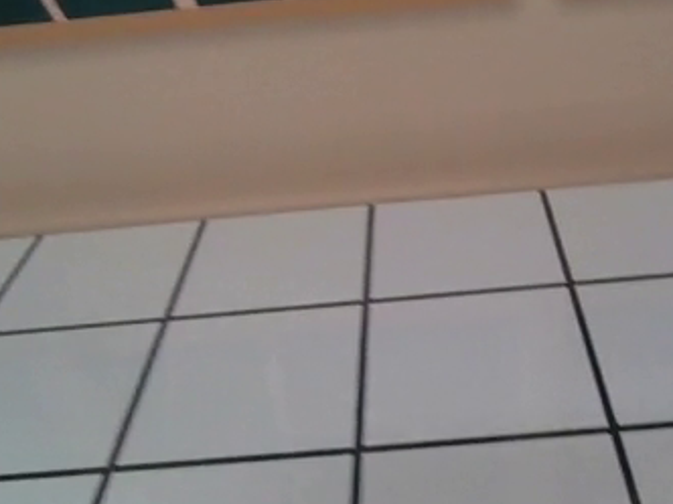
Relative to the camera, point (651, 173) sits at a depth of 47.5 cm.
In the depth comparison of point (671, 280) and point (254, 45), the closer one is point (671, 280).
The vector from point (449, 312) to point (444, 464) has a length of 9.7 cm.
The image puts point (469, 138) at a depth of 47.9 cm.
